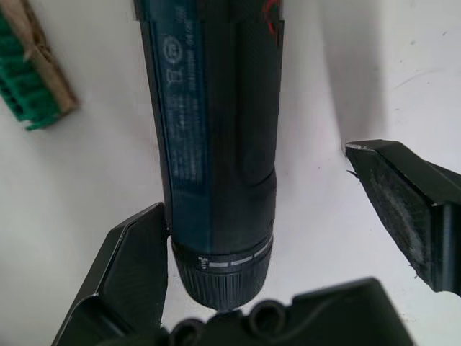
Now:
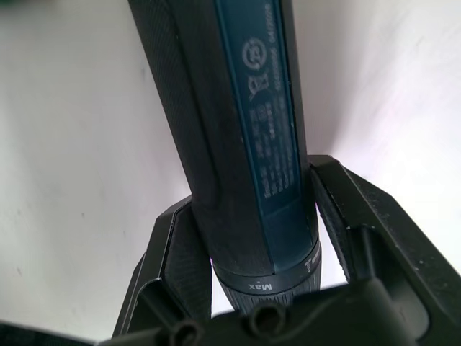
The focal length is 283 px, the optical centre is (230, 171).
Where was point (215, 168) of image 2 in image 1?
moved
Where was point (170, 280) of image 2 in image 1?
on the gripper
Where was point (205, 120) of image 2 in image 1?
moved
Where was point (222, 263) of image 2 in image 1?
on the gripper
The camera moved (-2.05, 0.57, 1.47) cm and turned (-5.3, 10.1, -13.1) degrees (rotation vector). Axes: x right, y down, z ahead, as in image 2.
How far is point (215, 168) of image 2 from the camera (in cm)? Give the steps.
Match in image 1: it moved, so can't triangulate
Depth by eye ≈ 6.6 cm
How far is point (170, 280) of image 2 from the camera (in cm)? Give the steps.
Match in image 1: it moves with the camera, so can't triangulate
Depth by eye ≈ 6.4 cm
